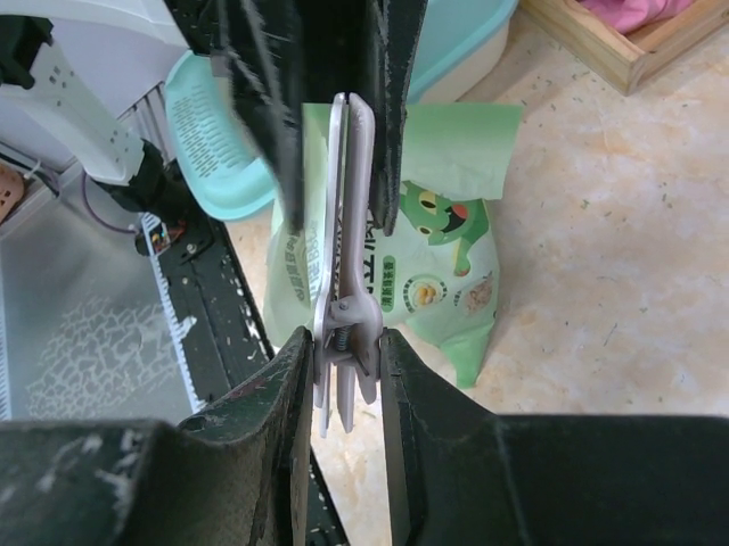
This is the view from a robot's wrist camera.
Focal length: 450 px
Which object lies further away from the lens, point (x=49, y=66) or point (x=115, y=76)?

point (x=115, y=76)

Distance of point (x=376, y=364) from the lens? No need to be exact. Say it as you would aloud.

fifteen centimetres

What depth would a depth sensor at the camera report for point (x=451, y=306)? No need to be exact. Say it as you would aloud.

forty centimetres

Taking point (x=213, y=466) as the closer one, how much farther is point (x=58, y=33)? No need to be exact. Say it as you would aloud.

sixty-seven centimetres

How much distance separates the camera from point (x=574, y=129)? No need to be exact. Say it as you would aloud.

forty-nine centimetres

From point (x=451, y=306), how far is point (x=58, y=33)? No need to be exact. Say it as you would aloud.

seventy-eight centimetres

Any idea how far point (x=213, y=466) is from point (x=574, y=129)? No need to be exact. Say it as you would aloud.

fifty-five centimetres

